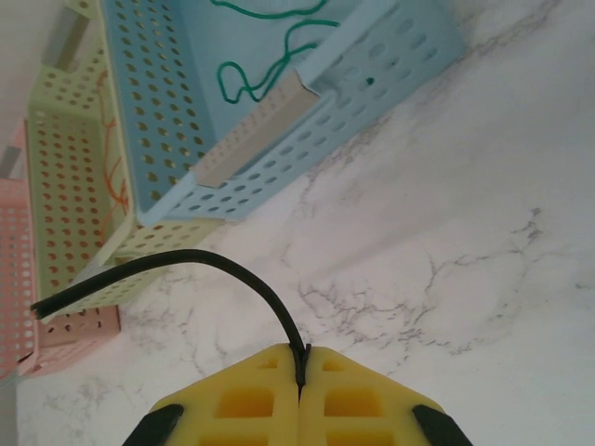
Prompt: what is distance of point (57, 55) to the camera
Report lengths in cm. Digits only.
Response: 41.3

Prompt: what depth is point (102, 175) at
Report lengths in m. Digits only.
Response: 0.460

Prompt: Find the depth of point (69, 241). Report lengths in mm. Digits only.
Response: 398

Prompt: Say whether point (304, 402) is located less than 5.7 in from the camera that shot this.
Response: Yep.

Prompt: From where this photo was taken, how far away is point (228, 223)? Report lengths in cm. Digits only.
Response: 30.5

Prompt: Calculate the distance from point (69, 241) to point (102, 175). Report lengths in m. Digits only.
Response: 0.102

